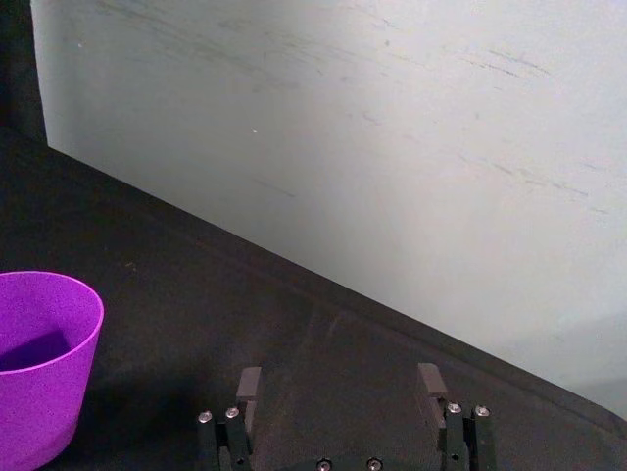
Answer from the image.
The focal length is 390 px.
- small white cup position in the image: not in view
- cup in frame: yes
